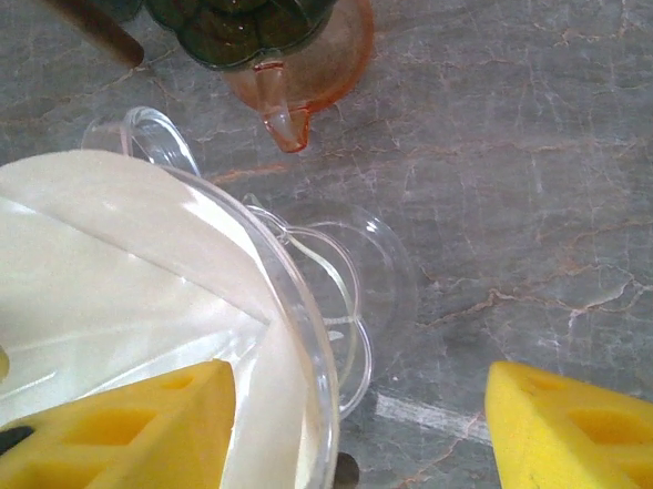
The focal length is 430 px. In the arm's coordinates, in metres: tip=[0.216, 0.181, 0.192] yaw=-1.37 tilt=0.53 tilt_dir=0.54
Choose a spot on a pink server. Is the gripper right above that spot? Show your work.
Pink server: pixel (320, 68)
Going straight down, the gripper lands at: (416, 288)
Offset right in the image ≈ -0.058 m
Offset up in the image ≈ 0.140 m
Image right, in the arm's axes = (cos(yaw), sin(yaw)) = (cos(-1.37), sin(-1.37)) = (0.199, -0.980)
Image up, in the arm's axes = (-sin(yaw), cos(yaw)) = (0.980, 0.199)
Move = offset right × image right + offset up × image up = -0.058 × (0.199, -0.980) + 0.140 × (0.980, 0.199) = (0.126, 0.085) m
Target = tip + move = (0.216, 0.181) + (0.126, 0.085) = (0.342, 0.266) m
Distance to move = √(0.126² + 0.085²) = 0.152 m
Lined up (within 0.02 m)? 0.152 ≥ 0.02, so no
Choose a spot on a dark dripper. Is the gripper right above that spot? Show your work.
Dark dripper: pixel (244, 12)
Going straight down, the gripper lands at: (416, 288)
Offset right in the image ≈ -0.069 m
Offset up in the image ≈ 0.132 m
Image right, in the arm's axes = (cos(yaw), sin(yaw)) = (cos(-1.37), sin(-1.37)) = (0.199, -0.980)
Image up, in the arm's axes = (-sin(yaw), cos(yaw)) = (0.980, 0.199)
Move = offset right × image right + offset up × image up = -0.069 × (0.199, -0.980) + 0.132 × (0.980, 0.199) = (0.116, 0.094) m
Target = tip + move = (0.216, 0.181) + (0.116, 0.094) = (0.332, 0.275) m
Distance to move = √(0.116² + 0.094²) = 0.149 m
Lined up (within 0.02 m)? 0.149 ≥ 0.02, so no
